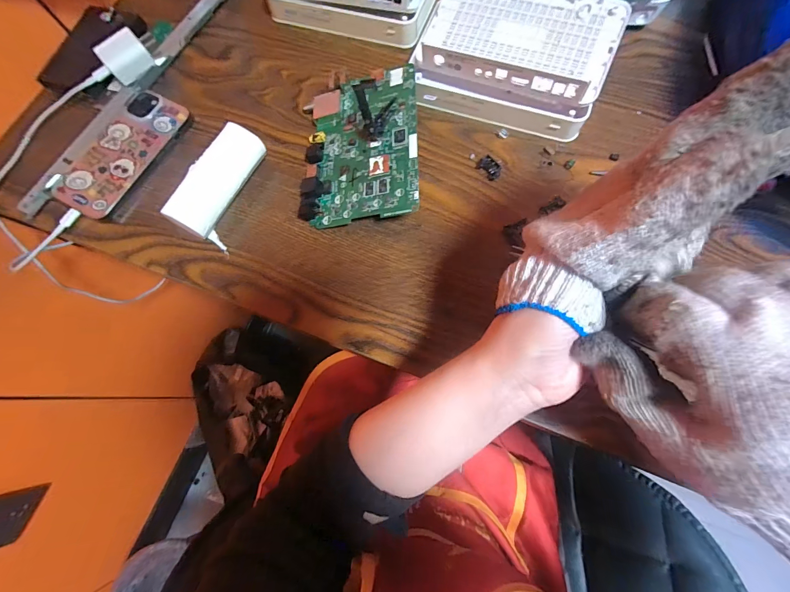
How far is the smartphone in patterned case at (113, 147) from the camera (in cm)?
34.2
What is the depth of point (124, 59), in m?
0.343
